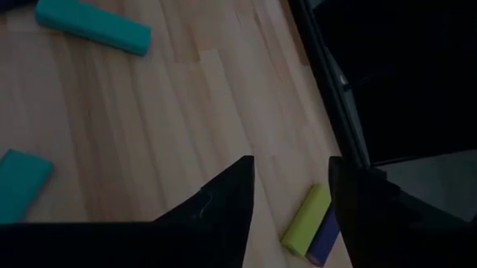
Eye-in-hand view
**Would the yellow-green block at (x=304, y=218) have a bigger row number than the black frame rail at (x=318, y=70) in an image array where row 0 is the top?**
yes

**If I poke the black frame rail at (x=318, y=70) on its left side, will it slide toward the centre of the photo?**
no

